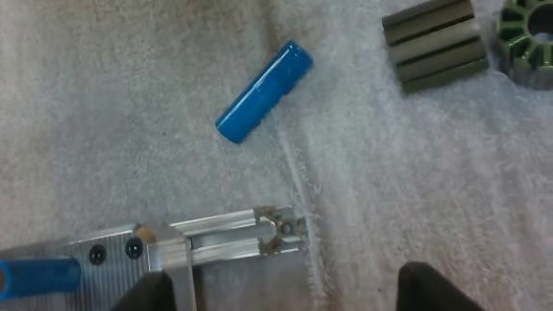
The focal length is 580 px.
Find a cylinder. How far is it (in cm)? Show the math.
Position in the image: (6, 279)
Opposite edges: (30, 259), (30, 295)
Span in pixels = 295 - 259 = 36 px
Actual span: about 1.6 cm
Distance = focal length * actual span / span in pixels = 580 * 1.6 / 36 = 25.8 cm
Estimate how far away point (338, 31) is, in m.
0.323
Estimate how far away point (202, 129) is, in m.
0.347
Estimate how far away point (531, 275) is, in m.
0.268
